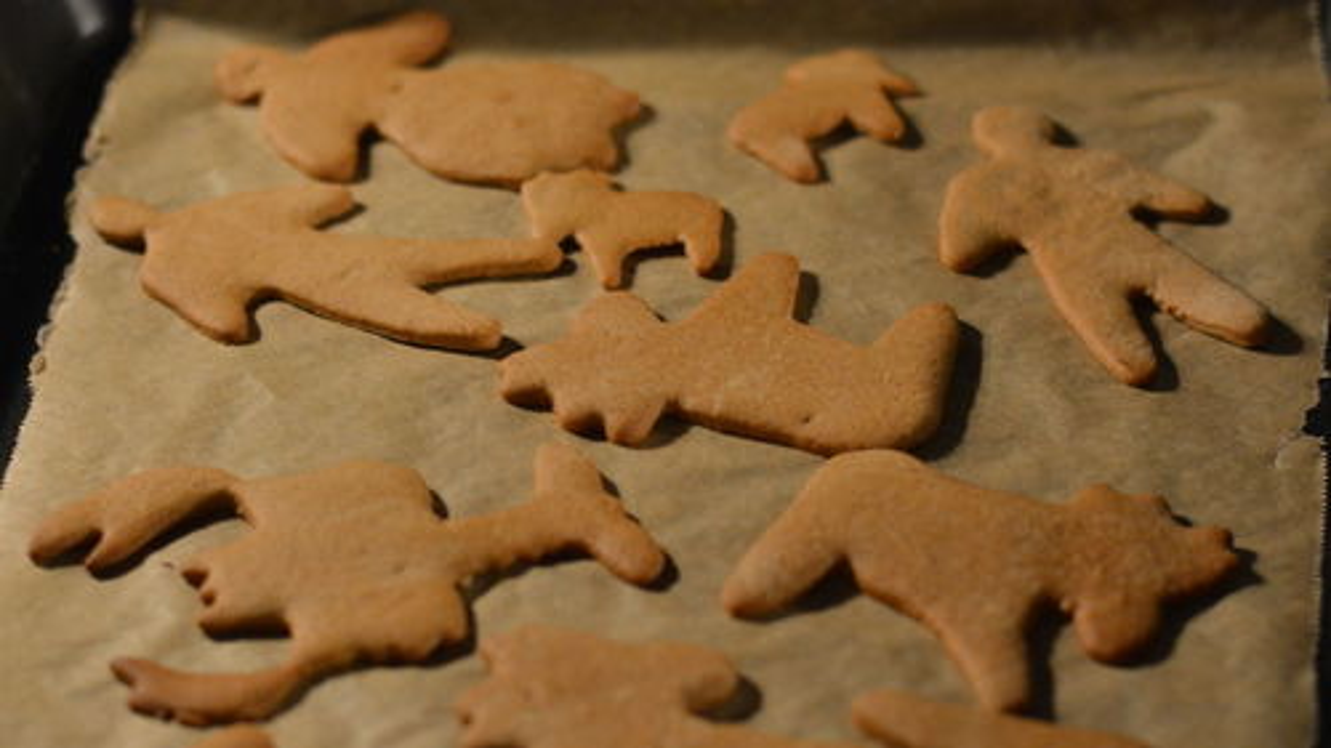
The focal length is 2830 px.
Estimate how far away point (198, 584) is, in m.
0.683
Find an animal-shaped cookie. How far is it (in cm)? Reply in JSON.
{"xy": [334, 568], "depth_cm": 67.6}
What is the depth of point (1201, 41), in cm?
87.6
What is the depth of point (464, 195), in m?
0.815
